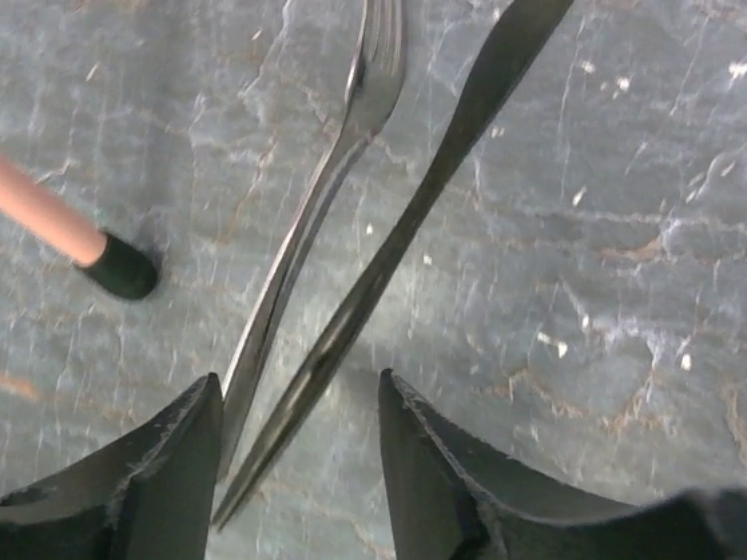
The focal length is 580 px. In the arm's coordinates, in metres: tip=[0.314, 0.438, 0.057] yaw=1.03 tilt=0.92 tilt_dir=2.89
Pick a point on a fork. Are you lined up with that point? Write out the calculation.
Fork: pixel (373, 90)
Going straight down, the gripper lands at: (348, 371)
Gap right in the image: about 0.009 m
Gap up in the image: about 0.090 m
Image right, in the arm's axes = (cos(yaw), sin(yaw)) = (cos(1.03), sin(1.03)) = (0.515, 0.857)
Image up, in the arm's axes = (-sin(yaw), cos(yaw)) = (-0.857, 0.515)
Move = gap right * image right + gap up * image up = 0.009 * (0.515, 0.857) + 0.090 * (-0.857, 0.515) = (-0.072, 0.054) m
New position = tip + move = (0.314, 0.438) + (-0.072, 0.054) = (0.242, 0.492) m
Distance to move = sqrt((-0.072)^2 + 0.054^2) = 0.090 m
Lined up (within 0.02 m)? 0.090 >= 0.02, so no
